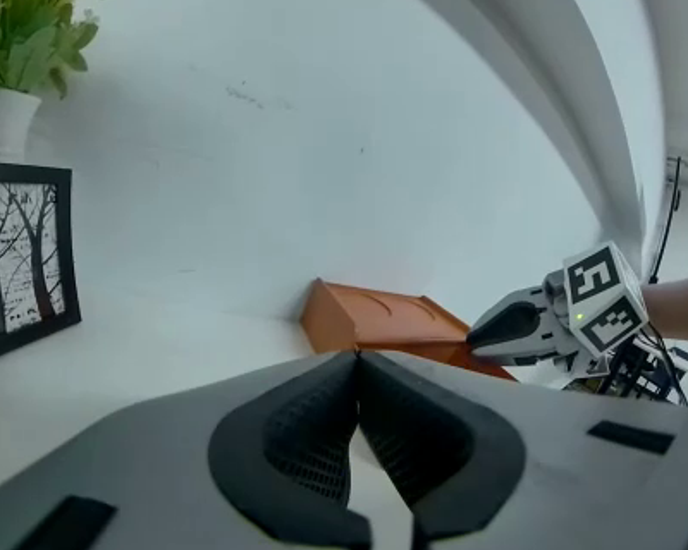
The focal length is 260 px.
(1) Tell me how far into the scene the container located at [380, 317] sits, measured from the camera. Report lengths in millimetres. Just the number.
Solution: 402
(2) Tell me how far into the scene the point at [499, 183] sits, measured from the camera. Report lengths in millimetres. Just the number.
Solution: 542
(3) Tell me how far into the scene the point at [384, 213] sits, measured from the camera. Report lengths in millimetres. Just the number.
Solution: 438
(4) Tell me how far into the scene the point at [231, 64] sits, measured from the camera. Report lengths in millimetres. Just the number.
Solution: 252
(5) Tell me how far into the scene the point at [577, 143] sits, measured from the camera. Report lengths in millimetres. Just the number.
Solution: 672
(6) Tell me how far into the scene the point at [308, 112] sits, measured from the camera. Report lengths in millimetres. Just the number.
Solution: 318
